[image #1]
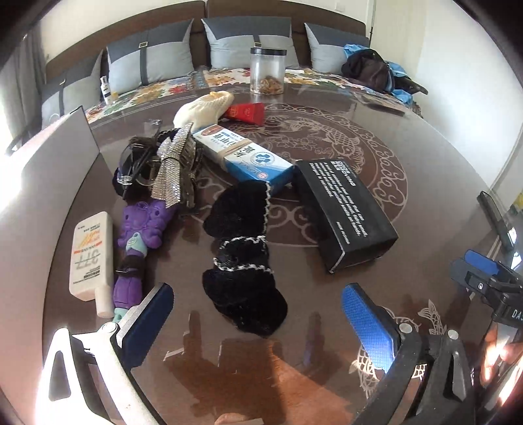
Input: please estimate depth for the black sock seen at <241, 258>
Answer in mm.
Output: 114 mm or so.
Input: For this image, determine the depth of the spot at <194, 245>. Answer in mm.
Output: The depth is 166 mm.
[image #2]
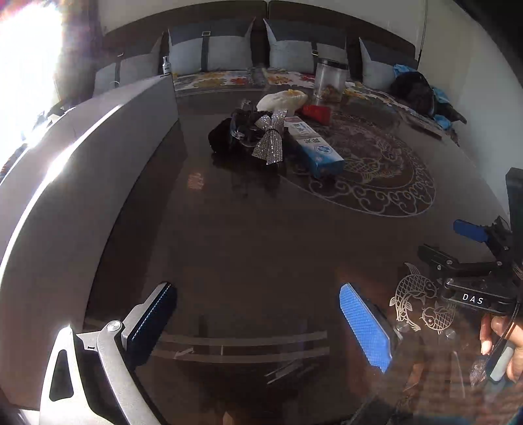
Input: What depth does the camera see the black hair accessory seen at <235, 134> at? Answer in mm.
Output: Roughly 198 mm.
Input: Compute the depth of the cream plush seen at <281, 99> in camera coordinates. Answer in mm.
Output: Somewhere near 291 mm.
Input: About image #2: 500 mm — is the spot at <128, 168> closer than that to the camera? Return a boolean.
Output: True
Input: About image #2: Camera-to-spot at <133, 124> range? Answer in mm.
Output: Depth: 198 mm.
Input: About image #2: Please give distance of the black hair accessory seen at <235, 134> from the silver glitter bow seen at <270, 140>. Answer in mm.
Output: Close to 39 mm.
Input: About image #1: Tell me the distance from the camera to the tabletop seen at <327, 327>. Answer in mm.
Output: It's about 127 mm away.
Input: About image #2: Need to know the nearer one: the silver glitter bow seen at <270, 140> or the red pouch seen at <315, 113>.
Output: The nearer one is the silver glitter bow.
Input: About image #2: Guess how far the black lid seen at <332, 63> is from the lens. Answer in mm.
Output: Approximately 362 mm.
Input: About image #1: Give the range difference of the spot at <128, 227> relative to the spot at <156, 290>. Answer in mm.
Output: 57 mm more distance.
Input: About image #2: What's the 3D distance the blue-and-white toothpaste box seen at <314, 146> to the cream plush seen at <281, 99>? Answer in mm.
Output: ~125 mm
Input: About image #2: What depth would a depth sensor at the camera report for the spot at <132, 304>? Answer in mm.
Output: Depth: 142 mm.
